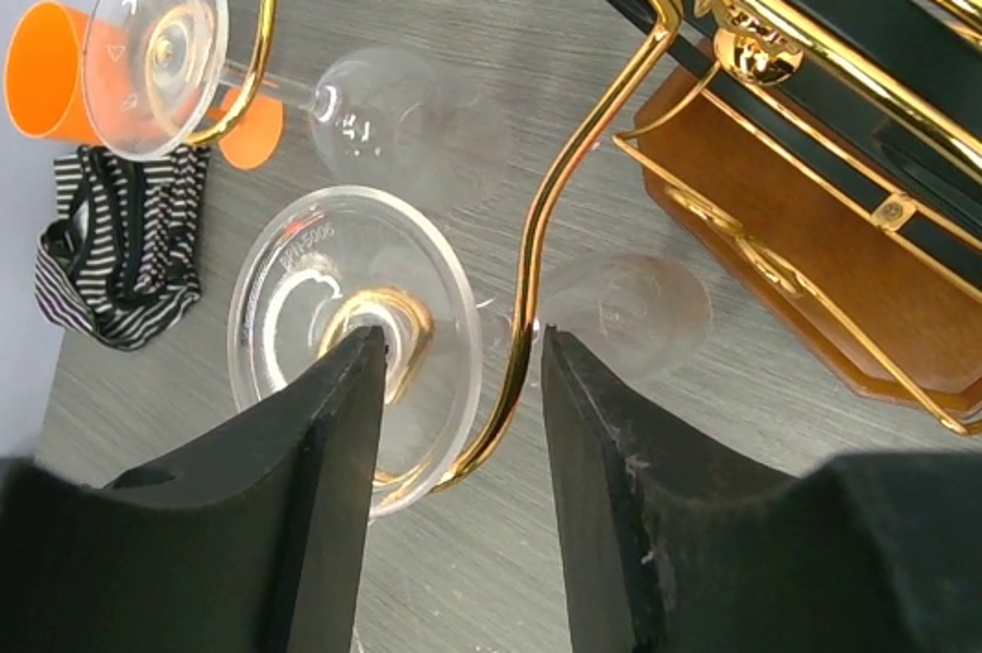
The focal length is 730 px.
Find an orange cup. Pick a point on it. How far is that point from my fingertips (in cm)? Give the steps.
Where the fingertips would meet: pixel (461, 344), depth ~ 14.9 cm
Orange cup: pixel (41, 82), depth ~ 45.9 cm
Ahead = object depth - fingertip depth = 45.9 - 14.9 = 31.0 cm
Right of the fingertips ~ -27.3 cm
Down from the fingertips ~ -13.0 cm
Straight-line distance = sqrt(ahead**2 + right**2 + down**2) = sqrt(31.0**2 + (-27.3)**2 + (-13.0)**2) = 43.3 cm
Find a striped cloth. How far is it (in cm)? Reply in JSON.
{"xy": [115, 266], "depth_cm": 63.2}
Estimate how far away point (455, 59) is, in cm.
47.8
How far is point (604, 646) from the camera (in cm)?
8.2
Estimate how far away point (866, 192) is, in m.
0.324
